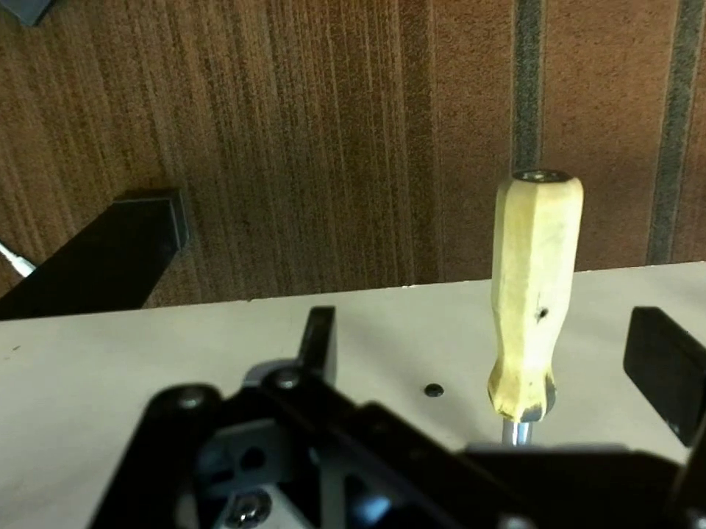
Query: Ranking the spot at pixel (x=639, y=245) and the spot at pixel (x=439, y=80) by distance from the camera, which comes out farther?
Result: spot at pixel (x=639, y=245)
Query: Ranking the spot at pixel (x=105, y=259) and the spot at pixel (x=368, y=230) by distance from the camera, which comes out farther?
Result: spot at pixel (x=368, y=230)
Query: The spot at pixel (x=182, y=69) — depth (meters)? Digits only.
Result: 0.998
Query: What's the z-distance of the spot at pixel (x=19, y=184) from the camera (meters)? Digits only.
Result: 1.060
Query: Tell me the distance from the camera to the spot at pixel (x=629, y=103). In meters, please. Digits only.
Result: 1.084
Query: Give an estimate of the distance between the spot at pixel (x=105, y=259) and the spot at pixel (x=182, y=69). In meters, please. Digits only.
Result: 0.420
